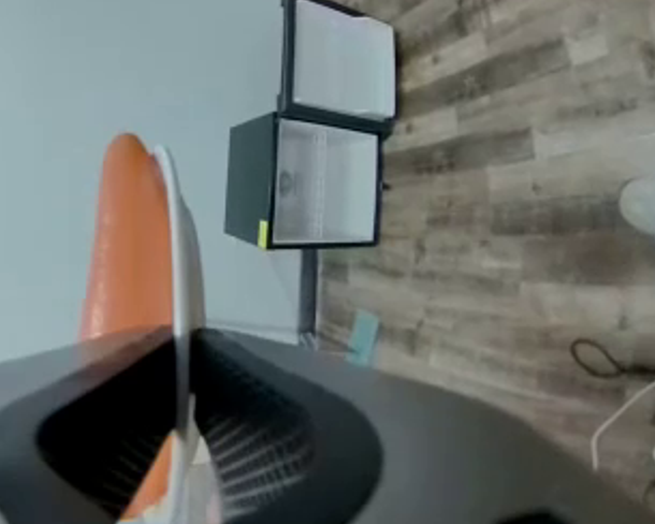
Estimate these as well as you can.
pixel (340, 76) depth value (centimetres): 96
